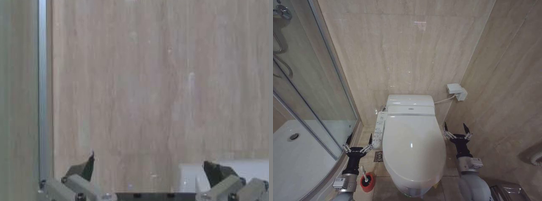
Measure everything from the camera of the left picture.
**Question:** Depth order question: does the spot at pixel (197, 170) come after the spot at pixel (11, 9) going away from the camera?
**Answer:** Nope.

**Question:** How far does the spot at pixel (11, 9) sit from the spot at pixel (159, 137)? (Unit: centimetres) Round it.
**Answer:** The distance from the spot at pixel (159, 137) to the spot at pixel (11, 9) is 54 cm.

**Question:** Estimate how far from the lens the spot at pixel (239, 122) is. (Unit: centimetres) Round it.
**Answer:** The spot at pixel (239, 122) sits 72 cm from the camera.

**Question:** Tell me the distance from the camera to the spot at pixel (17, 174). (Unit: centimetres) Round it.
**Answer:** Measured from the camera, the spot at pixel (17, 174) is 64 cm away.

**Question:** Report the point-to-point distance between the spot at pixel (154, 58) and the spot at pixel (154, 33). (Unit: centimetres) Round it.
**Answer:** In the real scene, the spot at pixel (154, 58) and the spot at pixel (154, 33) are separated by 6 cm, point to point.

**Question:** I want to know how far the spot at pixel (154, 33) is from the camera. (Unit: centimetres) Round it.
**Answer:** From the viewpoint of this photo, the spot at pixel (154, 33) is 73 cm away.

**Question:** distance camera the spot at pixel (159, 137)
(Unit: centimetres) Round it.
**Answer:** The camera sees the spot at pixel (159, 137) at a depth of 71 cm.

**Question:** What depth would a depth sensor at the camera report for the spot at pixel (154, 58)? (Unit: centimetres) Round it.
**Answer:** Measured from the camera, the spot at pixel (154, 58) is 73 cm away.

